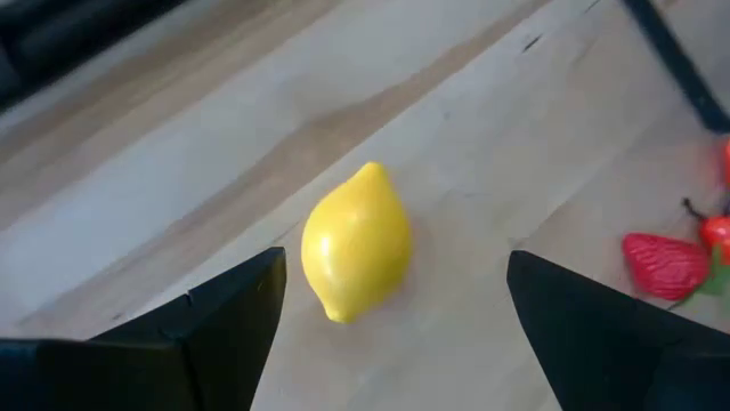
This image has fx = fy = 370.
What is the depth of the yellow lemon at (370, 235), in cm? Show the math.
Real size ≈ 4.5 cm
Edge pixels: (304, 272), (406, 216)
Apparent size = √((406 − 304)² + (272 − 216)²) = 116 px
Depth = focal length × real size / apparent size = 370 × 4.5 / 116 = 14.4 cm
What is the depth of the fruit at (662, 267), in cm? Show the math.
Real size ≈ 2.9 cm
Edge pixels: (657, 296), (669, 239)
Apparent size = √((669 − 657)² + (296 − 239)²) = 58 px
Depth = focal length × real size / apparent size = 370 × 2.9 / 58 = 18.5 cm
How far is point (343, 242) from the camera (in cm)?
13.6
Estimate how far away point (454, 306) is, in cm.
17.9
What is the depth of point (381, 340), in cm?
17.1
